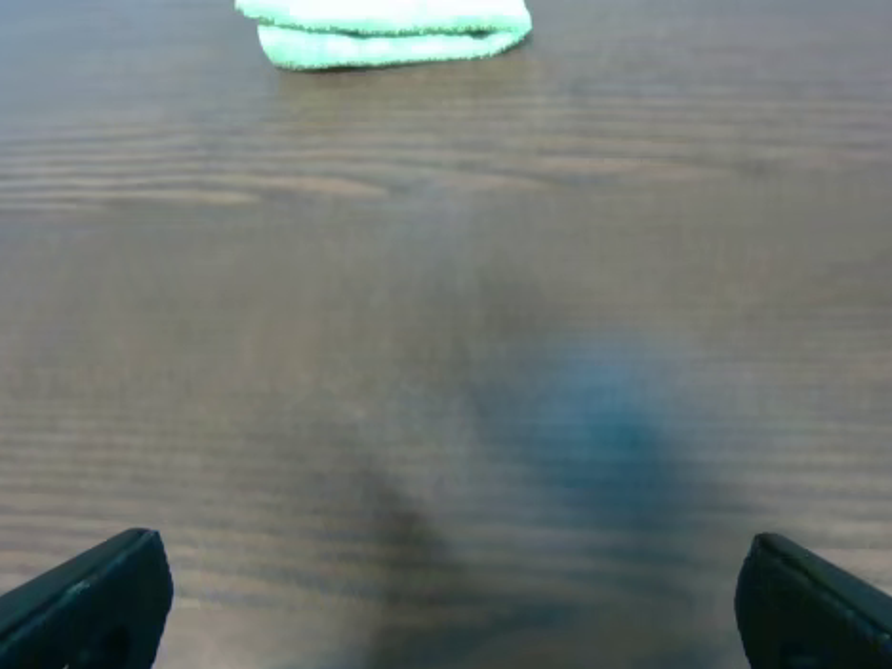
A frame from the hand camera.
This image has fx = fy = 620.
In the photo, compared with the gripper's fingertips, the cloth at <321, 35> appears higher.
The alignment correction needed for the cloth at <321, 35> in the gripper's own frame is 67 millimeters left and 75 millimeters up.
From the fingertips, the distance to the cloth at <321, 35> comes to 314 millimeters.
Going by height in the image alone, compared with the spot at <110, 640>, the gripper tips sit higher.
